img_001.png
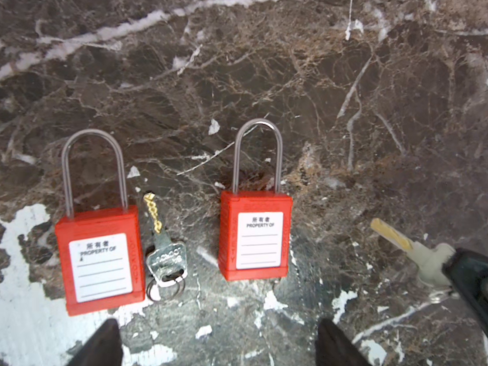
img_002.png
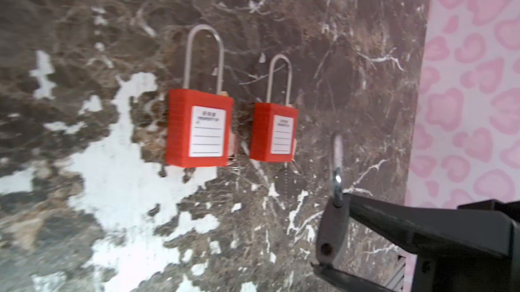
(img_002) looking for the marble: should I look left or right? left
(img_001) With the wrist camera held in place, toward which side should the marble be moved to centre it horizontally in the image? left
